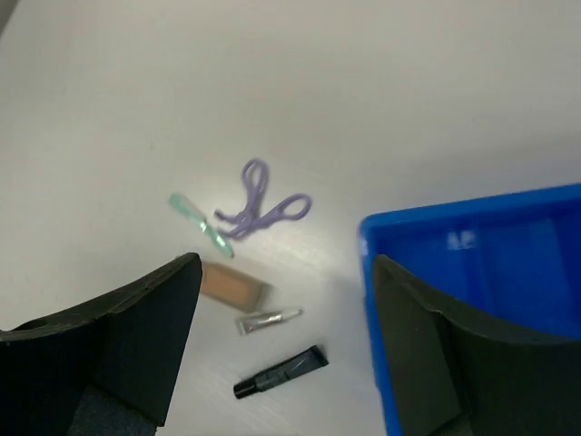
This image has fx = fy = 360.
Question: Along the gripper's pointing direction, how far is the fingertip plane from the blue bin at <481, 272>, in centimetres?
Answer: 9 centimetres

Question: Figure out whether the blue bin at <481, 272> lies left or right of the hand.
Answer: right

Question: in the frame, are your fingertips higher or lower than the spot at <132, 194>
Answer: lower

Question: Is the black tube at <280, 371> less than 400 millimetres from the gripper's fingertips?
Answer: yep

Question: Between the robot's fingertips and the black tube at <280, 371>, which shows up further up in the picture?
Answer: the robot's fingertips

